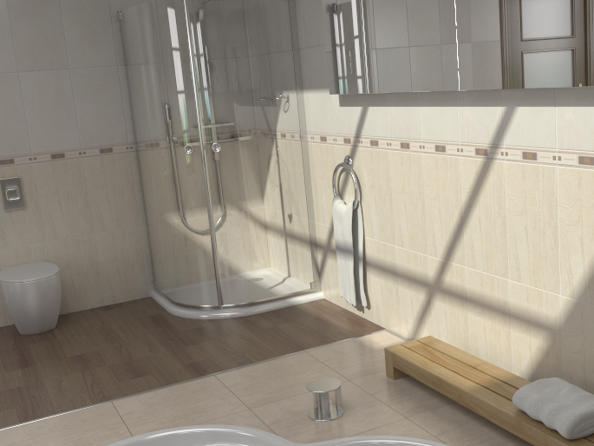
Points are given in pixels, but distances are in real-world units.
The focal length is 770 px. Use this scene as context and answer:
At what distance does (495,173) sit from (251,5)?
2051mm

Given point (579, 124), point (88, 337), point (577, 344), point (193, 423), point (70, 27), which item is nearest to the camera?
point (579, 124)

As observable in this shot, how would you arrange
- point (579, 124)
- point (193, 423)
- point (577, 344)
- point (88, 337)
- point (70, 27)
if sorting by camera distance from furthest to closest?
point (70, 27)
point (88, 337)
point (193, 423)
point (577, 344)
point (579, 124)

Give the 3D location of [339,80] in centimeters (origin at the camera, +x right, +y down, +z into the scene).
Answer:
(23, -76, 411)

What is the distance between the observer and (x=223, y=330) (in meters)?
4.53

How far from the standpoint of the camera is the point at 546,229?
2928 millimetres

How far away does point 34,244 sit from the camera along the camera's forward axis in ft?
16.6

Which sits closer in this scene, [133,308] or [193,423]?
[193,423]

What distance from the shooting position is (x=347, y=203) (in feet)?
14.6

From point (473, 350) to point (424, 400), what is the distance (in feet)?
1.28

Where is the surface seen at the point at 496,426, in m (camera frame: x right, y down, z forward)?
(0.79, 0.80, 2.98)

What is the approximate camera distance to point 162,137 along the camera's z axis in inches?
185

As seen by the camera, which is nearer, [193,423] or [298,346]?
[193,423]

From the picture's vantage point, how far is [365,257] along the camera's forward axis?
434 centimetres

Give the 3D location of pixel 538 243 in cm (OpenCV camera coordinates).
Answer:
(95, 8, 299)

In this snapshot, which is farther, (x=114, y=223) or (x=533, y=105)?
(x=114, y=223)

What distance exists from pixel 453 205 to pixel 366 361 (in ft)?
3.00

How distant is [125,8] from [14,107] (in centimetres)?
95

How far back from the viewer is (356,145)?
4.22 meters

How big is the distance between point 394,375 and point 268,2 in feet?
7.69

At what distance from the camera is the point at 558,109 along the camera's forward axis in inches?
109

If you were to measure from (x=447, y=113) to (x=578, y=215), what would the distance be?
2.85 feet

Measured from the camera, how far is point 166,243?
4.92 metres
